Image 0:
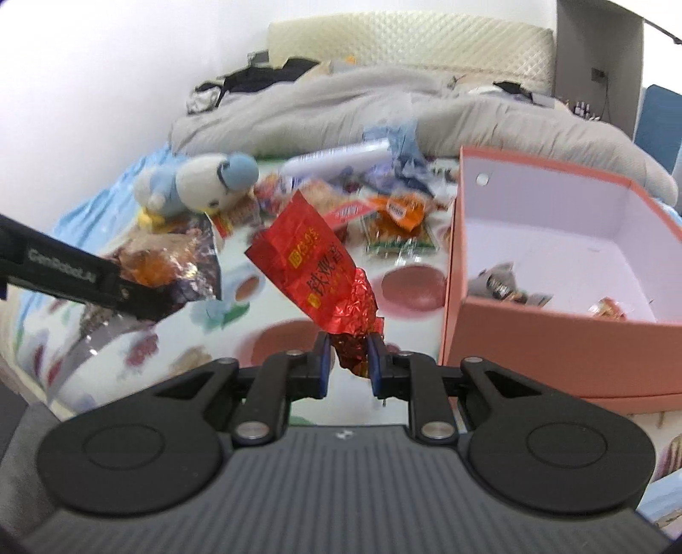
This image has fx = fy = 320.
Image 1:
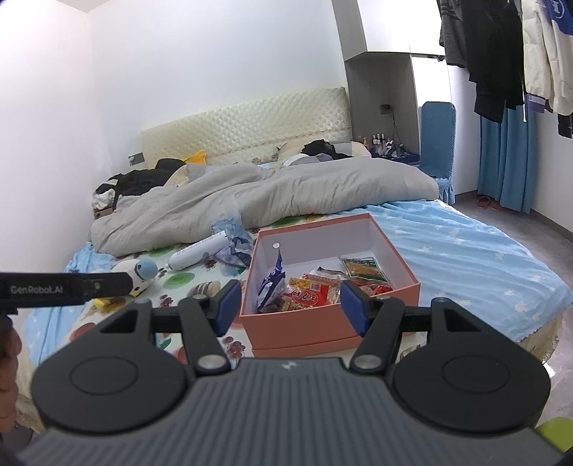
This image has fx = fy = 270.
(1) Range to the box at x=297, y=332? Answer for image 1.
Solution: The depth is 41.6 cm.
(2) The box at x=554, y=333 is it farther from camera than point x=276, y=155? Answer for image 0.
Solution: No.
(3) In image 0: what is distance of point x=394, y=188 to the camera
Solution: Estimated at 53.0 cm.
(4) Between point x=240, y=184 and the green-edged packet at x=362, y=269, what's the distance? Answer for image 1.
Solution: roughly 75.4 cm
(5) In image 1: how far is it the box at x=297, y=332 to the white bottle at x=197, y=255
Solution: Roughly 50.5 cm in a straight line.
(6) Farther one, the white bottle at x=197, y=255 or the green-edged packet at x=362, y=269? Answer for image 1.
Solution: The white bottle is further away.
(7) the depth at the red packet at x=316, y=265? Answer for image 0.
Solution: Its depth is about 14.2 cm.
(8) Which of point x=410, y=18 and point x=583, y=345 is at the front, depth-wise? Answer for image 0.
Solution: Point x=583, y=345 is closer.
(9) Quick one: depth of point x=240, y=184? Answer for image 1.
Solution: 118.4 cm or so.
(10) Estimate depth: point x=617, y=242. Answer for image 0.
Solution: I'd say 38.8 cm.
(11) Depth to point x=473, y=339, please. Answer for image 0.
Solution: The depth is 18.4 cm.
